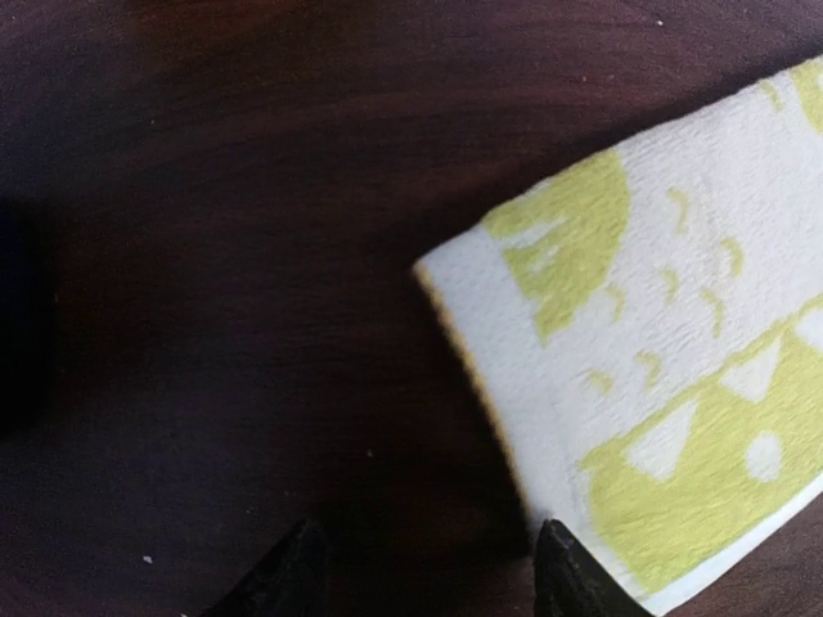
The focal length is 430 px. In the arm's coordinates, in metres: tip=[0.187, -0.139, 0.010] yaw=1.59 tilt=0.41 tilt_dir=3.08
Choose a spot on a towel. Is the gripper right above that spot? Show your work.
Towel: at (630, 309)
Going straight down, the gripper lands at: (426, 536)
Offset right in the image: about 0.047 m
Offset up in the image: about 0.056 m
Image right, in the arm's axes = (cos(yaw), sin(yaw)) = (cos(1.59), sin(1.59)) = (-0.019, 1.000)
Image up, in the arm's axes = (-sin(yaw), cos(yaw)) = (-1.000, -0.019)
Move = offset right * image right + offset up * image up = 0.047 * (-0.019, 1.000) + 0.056 * (-1.000, -0.019) = (-0.057, 0.046) m
Target = tip + move = (0.187, -0.139) + (-0.057, 0.046) = (0.130, -0.093) m
Distance to move = sqrt((-0.057)^2 + 0.046^2) = 0.073 m
Lined up (within 0.02 m)? 0.073 >= 0.02, so no
